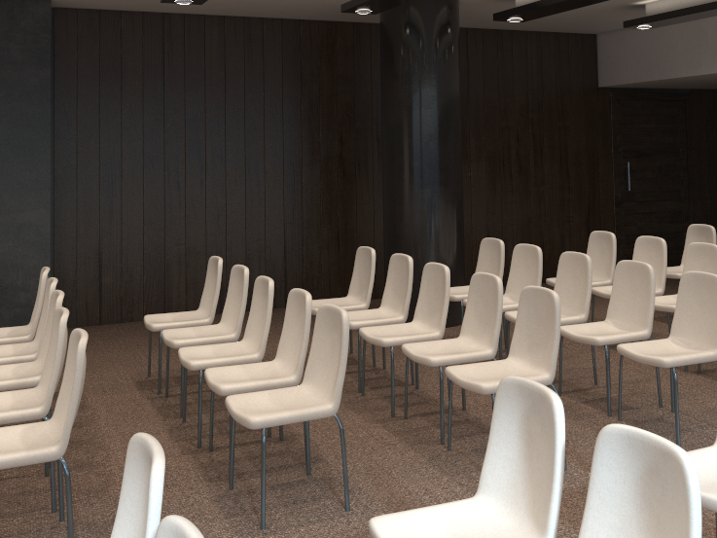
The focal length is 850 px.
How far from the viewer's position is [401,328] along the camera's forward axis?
6.00 m

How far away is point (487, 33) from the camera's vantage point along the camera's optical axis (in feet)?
33.1

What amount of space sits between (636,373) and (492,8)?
13.3ft

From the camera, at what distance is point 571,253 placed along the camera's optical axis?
21.1 ft

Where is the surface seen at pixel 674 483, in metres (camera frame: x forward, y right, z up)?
(2.31, 0.81, -0.54)

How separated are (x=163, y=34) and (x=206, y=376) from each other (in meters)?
4.94

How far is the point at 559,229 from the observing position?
425 inches

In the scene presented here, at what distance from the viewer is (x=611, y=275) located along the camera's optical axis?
776cm

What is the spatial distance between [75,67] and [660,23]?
5.92 meters

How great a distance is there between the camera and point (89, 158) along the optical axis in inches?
334

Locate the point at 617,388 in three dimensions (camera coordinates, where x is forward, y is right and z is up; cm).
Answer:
(614, 179, -81)

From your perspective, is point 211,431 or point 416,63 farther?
point 416,63

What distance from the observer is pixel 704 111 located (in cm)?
1156

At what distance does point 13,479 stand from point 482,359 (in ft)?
8.59

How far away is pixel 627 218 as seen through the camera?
36.9 ft

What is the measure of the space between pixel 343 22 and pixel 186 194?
2599 mm

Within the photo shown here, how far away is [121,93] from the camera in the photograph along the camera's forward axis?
8.52 metres

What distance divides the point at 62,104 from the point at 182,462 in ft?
15.5

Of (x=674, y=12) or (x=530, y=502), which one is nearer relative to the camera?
(x=530, y=502)

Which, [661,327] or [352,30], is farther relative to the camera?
[352,30]

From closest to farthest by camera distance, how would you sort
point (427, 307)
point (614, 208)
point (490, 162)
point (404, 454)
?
point (404, 454), point (427, 307), point (490, 162), point (614, 208)

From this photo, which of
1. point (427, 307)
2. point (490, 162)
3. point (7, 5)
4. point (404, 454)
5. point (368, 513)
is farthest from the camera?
point (490, 162)

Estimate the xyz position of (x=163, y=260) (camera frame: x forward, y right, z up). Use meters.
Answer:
(8.90, -1.99, 0.10)
